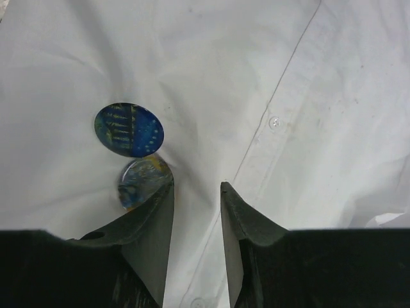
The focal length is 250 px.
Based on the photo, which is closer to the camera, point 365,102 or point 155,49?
point 155,49

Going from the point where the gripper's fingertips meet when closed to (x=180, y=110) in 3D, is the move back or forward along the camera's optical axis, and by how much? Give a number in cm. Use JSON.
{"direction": "forward", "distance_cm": 4.0}

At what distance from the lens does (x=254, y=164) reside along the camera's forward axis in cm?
22.7

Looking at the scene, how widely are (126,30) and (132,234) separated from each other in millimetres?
138

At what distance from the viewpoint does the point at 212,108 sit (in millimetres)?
199

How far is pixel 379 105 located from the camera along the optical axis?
0.288m

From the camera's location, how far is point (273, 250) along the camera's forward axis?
0.041m

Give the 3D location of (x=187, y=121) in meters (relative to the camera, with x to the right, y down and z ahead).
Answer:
(-0.015, -0.026, 0.193)

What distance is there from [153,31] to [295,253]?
17.2 centimetres

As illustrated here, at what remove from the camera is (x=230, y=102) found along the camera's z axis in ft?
0.668

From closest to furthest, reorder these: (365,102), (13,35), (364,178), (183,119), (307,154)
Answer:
(13,35), (183,119), (307,154), (365,102), (364,178)

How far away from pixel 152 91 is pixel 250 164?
106 millimetres

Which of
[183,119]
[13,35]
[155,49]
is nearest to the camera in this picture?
[13,35]

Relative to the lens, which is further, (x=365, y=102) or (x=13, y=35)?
(x=365, y=102)

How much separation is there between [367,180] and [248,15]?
0.251 metres

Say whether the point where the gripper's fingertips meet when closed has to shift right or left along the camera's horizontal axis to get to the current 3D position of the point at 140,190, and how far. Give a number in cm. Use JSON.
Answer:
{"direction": "left", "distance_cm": 4.2}

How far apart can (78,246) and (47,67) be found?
0.146 metres

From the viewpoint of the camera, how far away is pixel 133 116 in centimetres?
17.0

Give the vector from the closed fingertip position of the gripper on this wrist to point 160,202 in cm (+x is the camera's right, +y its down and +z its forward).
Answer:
(-1.4, 0.1, -3.9)

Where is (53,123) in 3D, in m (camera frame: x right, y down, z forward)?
(-0.096, -0.020, 0.156)

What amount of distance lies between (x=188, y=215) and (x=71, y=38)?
152 mm

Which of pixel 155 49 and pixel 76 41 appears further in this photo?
pixel 155 49

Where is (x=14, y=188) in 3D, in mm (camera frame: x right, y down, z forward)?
(-121, 21, 156)

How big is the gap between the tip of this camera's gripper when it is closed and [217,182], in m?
0.070

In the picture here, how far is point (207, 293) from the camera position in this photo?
24.4 centimetres

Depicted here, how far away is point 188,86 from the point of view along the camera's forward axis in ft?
0.614

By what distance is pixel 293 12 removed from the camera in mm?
210
